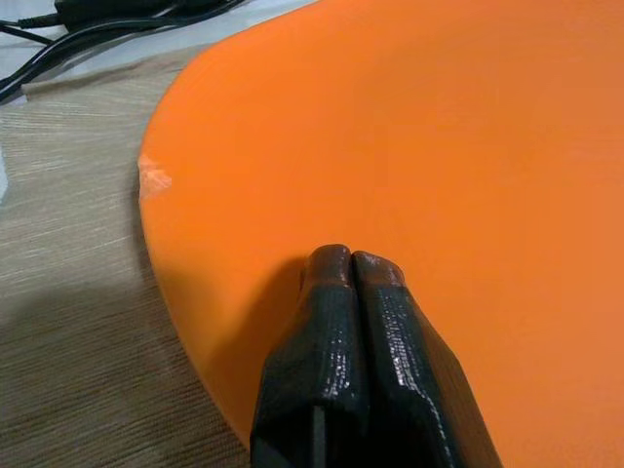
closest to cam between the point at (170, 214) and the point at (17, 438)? Pretty sure it's the point at (17, 438).
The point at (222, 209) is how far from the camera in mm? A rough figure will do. It's roughly 114 mm from the lens.
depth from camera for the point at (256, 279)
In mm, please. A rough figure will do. It's 102 mm away.
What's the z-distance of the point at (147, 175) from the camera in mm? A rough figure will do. Somewhere near 120 mm.
